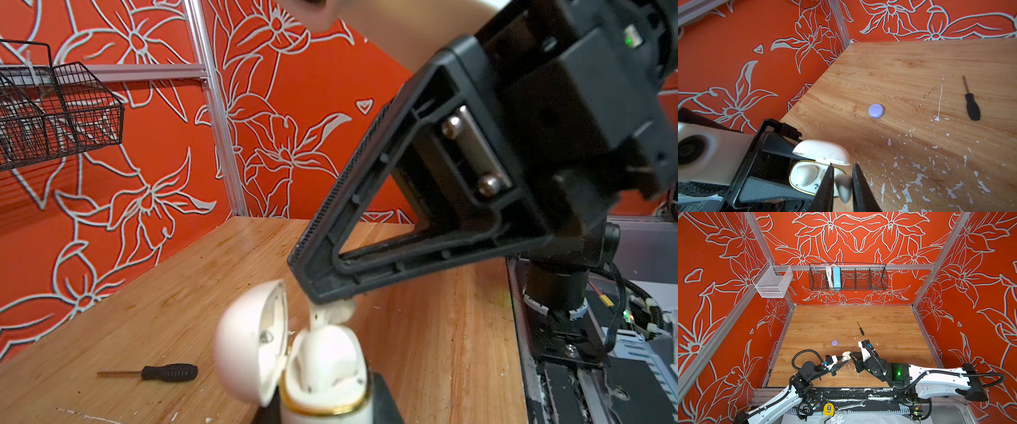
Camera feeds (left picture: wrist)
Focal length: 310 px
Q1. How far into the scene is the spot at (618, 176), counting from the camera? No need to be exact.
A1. 0.09 m

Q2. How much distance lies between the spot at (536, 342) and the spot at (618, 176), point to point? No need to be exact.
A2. 0.35 m

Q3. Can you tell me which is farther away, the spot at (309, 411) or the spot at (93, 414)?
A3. the spot at (93, 414)

